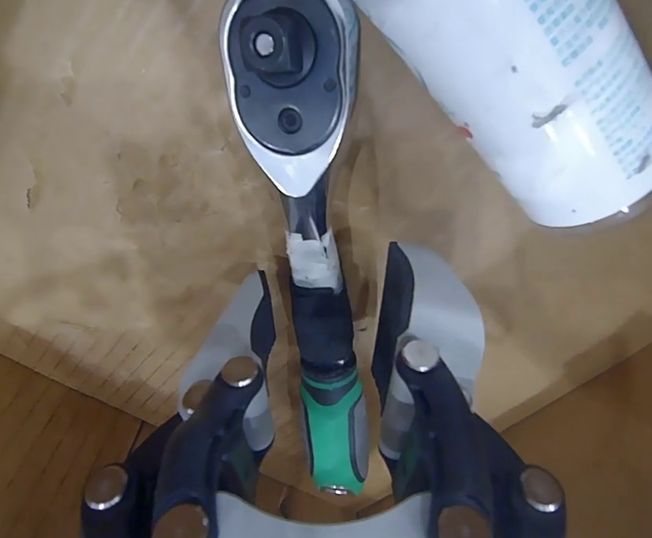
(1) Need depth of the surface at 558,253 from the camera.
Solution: 5.5 inches.
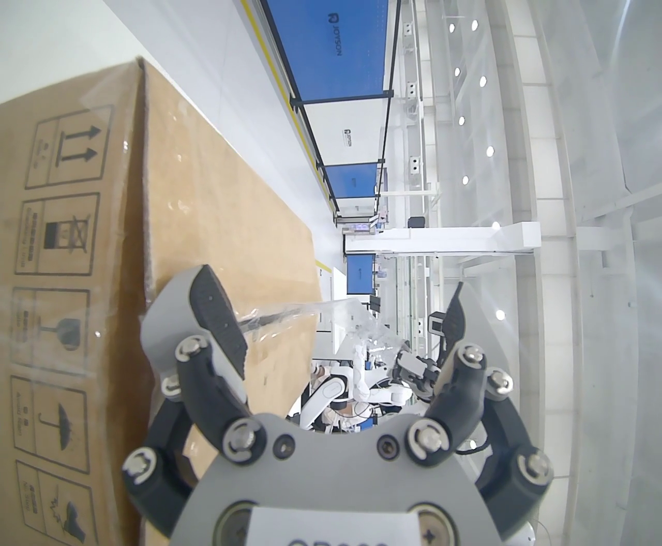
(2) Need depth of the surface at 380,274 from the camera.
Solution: 280.0 inches.
